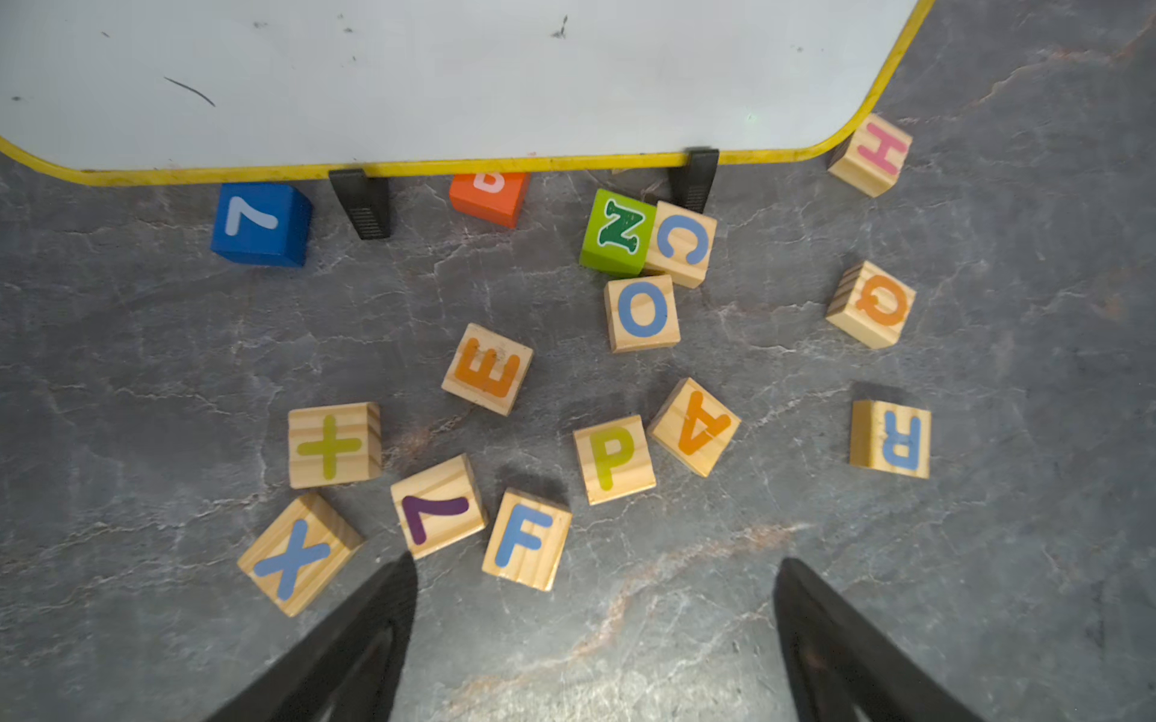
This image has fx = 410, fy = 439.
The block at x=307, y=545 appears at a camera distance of 156mm.
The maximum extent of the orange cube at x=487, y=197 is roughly 32mm.
